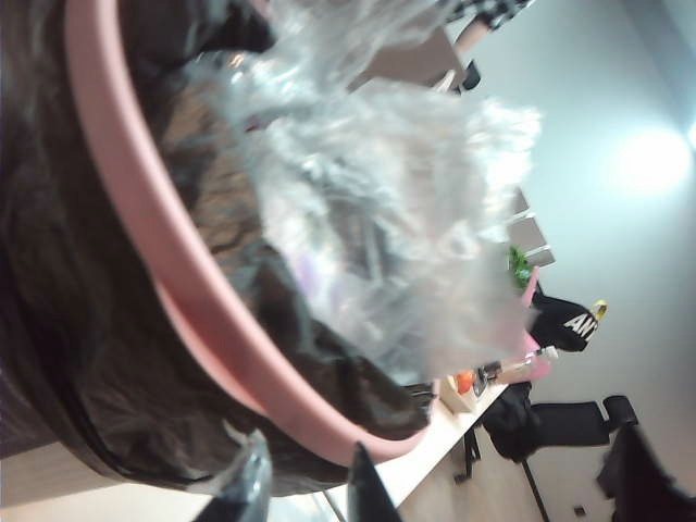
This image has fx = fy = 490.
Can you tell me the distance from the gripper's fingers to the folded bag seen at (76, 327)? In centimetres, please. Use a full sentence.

The straight-line distance between the gripper tips and the folded bag seen at (76, 327) is 9.7 cm.

